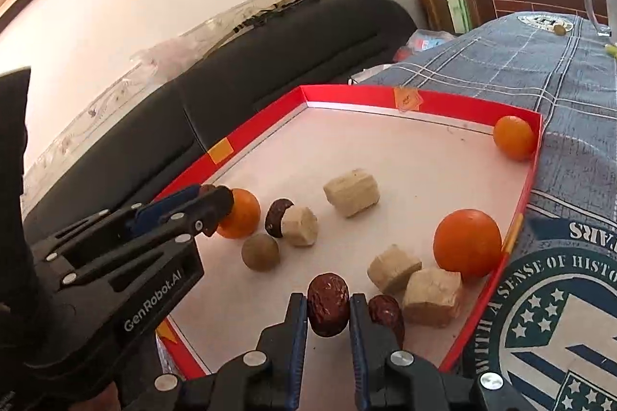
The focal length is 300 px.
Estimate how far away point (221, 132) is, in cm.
83.7
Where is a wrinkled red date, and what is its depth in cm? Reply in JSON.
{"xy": [326, 294], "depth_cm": 11.7}
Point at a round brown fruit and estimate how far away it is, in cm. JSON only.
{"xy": [259, 252], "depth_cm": 16.5}
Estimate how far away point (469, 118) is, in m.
0.208
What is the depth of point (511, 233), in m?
0.111
